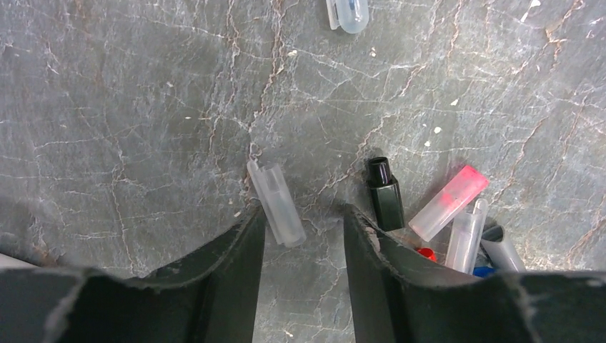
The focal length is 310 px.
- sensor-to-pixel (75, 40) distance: 5.0 inches
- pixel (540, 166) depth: 5.7 inches
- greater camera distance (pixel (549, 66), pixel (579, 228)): Pixel (579, 228)
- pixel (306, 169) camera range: 5.7 inches
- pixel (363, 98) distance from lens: 5.3 inches
